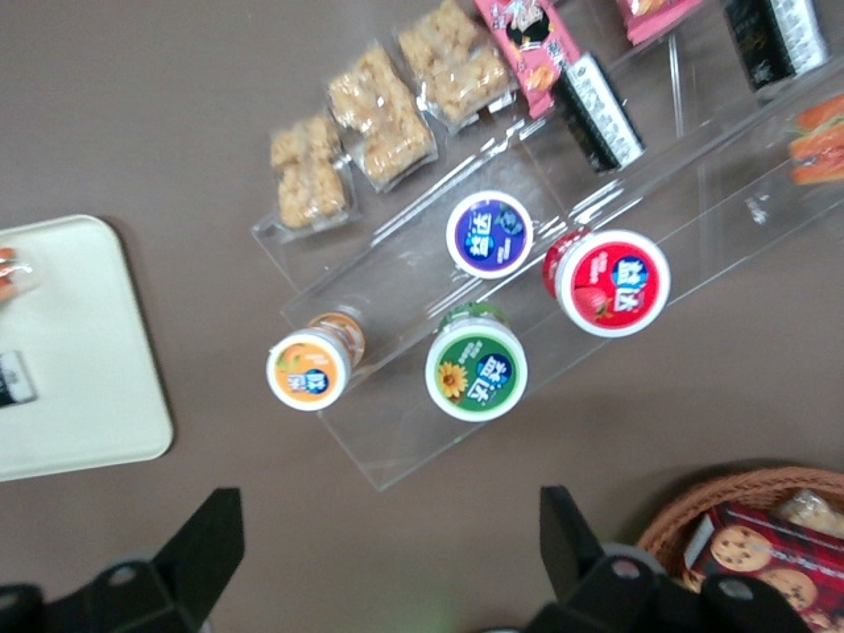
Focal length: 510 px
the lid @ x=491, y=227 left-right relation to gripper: right
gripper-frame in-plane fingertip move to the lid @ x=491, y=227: right by 48 millimeters and up by 88 millimeters
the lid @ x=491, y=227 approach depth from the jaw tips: 174 millimeters
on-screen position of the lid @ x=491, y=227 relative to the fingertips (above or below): above
